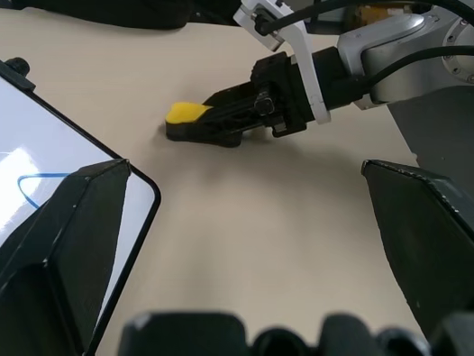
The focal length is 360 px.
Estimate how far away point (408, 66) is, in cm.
24.9
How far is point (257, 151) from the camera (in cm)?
33.0
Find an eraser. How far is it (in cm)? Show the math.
Position in the image: (187, 113)
Endpoints: (202, 142), (206, 105)
Apparent size = sqrt((206 - 202)**2 + (142 - 105)**2) = 37 px
Physical size ~ 3.5 cm
Depth = focal length * physical size / apparent size = 360 * 3.5 / 37 = 34.1 cm
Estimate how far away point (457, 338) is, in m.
0.050
